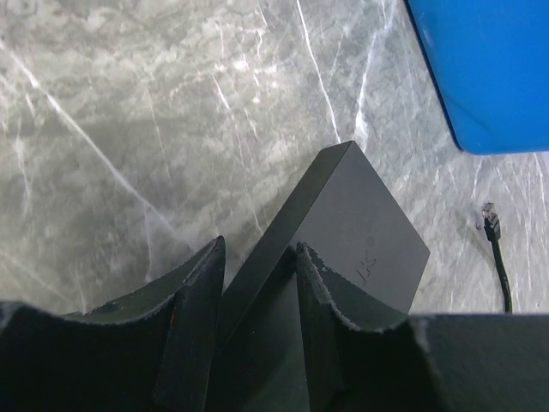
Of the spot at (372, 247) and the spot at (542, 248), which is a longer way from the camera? spot at (542, 248)
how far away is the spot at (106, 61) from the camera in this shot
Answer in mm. 134
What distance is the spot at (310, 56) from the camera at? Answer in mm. 206
